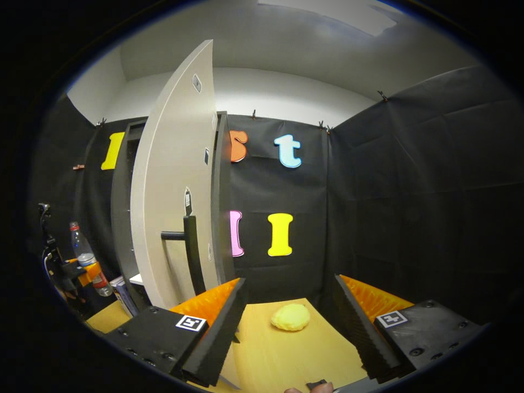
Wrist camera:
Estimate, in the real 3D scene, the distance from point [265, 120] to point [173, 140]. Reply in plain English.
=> ~1154 millimetres
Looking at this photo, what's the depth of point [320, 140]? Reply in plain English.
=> I'd say 1260 millimetres.
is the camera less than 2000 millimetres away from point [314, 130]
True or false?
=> True
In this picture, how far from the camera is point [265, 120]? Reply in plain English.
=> Depth: 1196 millimetres.
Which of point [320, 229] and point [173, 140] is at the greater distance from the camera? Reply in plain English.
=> Point [320, 229] is further away.
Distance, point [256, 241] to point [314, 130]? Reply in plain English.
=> Around 1049 millimetres.
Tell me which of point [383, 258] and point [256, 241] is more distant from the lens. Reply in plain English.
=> Point [256, 241] is the farther one.
